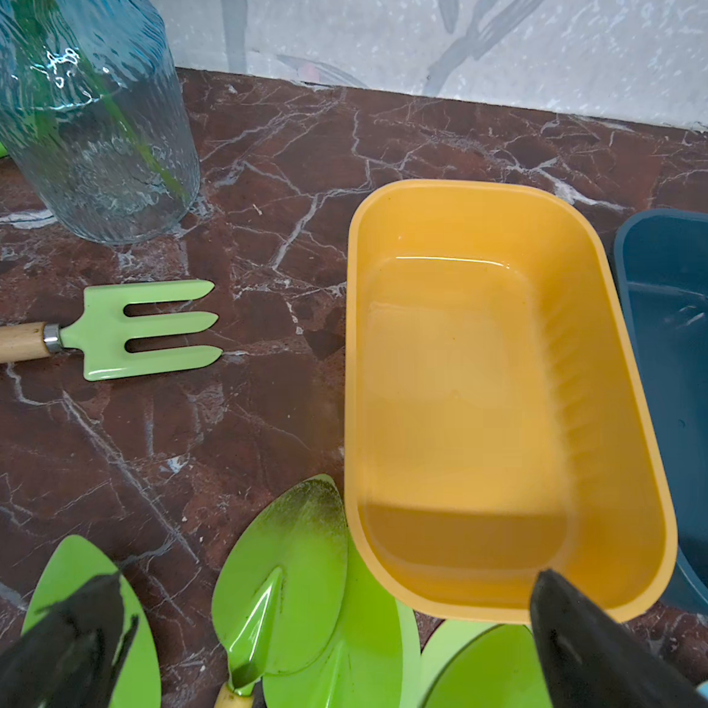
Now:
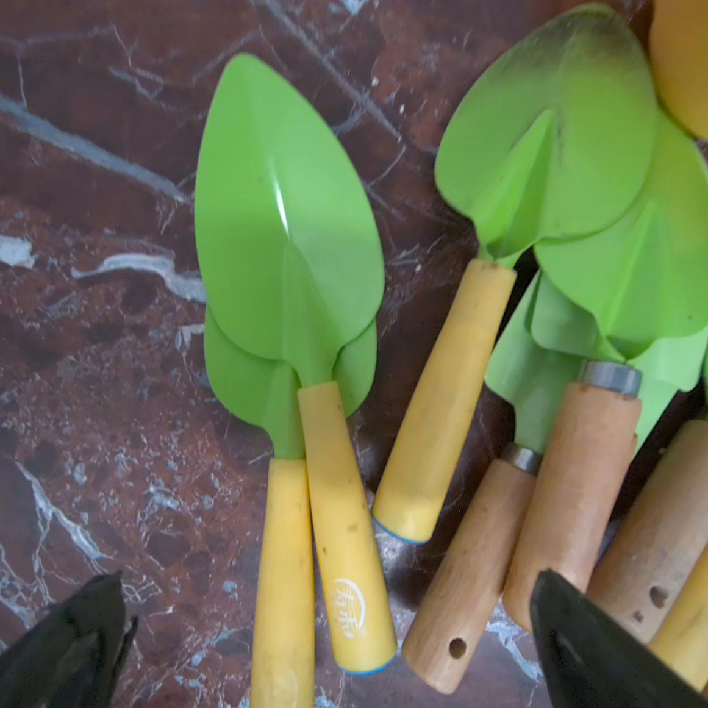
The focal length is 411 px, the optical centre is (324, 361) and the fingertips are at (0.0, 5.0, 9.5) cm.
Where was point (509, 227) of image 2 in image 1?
[252, 655]
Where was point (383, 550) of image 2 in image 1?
out of view
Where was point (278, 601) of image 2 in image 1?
out of view
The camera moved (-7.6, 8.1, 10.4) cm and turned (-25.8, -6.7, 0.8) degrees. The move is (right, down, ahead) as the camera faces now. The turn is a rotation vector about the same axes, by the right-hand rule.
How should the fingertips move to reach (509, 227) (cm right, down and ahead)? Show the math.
In image 1: (252, 655)
Lens distortion: small, but non-square pixels can throw off triangulation
Depth ≈ 14.9 cm
Right of the camera ≈ 6.7 cm
Down from the camera ≈ -4.6 cm
Offset = (right, down, depth) − fingertips = (6.7, -4.6, 14.9) − (0.0, 5.0, 9.5) = (6.7, -9.6, 5.4) cm
Between the fingers? no
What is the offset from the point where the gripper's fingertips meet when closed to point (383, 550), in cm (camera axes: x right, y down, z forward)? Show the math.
In image 1: out of view, so can't triangulate
Depth ≈ 18.1 cm
Right of the camera ≈ 2.6 cm
Down from the camera ≈ 7.8 cm
Offset = (right, down, depth) − fingertips = (2.6, 7.8, 18.1) − (0.0, 5.0, 9.5) = (2.6, 2.8, 8.6) cm
Between the fingers? no
